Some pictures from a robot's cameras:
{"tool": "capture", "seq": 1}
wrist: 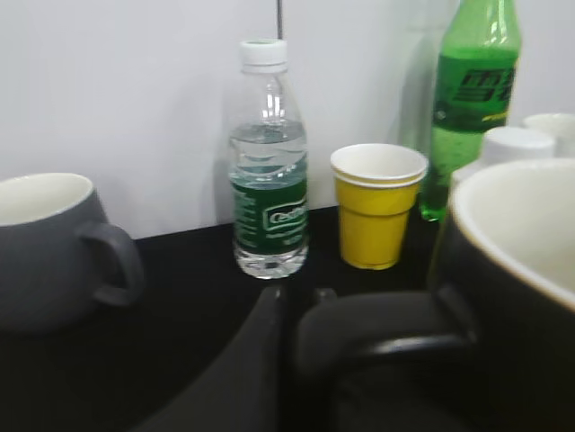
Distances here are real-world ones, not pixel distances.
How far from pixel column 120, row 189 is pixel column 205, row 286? As the crow flies, pixel column 205, row 286 to pixel column 120, row 189 is 0.113 meters.
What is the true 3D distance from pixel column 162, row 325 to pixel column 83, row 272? Straight-line distance, pixel column 162, row 325 to pixel column 83, row 272: 0.059 meters.
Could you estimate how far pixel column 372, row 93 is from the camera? Seen from the camera, pixel column 372, row 93 lies at a depth of 0.412 meters.
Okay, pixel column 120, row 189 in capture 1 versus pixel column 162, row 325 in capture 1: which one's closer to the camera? Between pixel column 120, row 189 in capture 1 and pixel column 162, row 325 in capture 1, the one that comes first in depth is pixel column 162, row 325 in capture 1.
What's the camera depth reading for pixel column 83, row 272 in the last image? In camera coordinates, pixel column 83, row 272 in the last image has a depth of 0.279 meters.
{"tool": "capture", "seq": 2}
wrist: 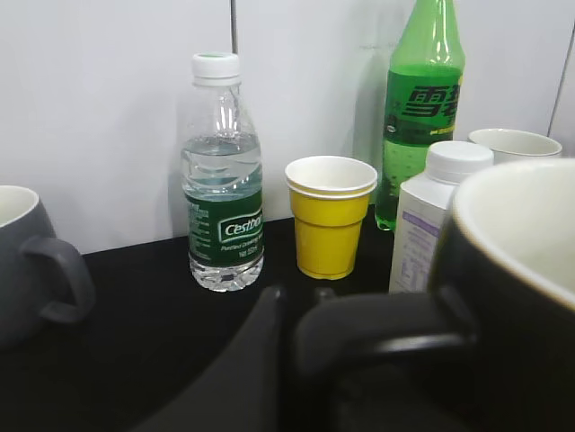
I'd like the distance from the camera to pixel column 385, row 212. In this image, the depth of pixel column 385, row 212 is roughly 0.422 meters.
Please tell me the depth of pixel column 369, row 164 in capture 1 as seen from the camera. The distance from the camera to pixel column 369, row 164 in capture 1 is 0.363 meters.
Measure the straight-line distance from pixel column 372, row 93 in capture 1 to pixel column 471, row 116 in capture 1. As the crow flies, pixel column 372, row 93 in capture 1 to pixel column 471, row 116 in capture 1 is 0.093 meters.
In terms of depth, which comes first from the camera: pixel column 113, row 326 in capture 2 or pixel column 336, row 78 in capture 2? When pixel column 113, row 326 in capture 2 and pixel column 336, row 78 in capture 2 are compared by distance to the camera, the closer is pixel column 113, row 326 in capture 2.
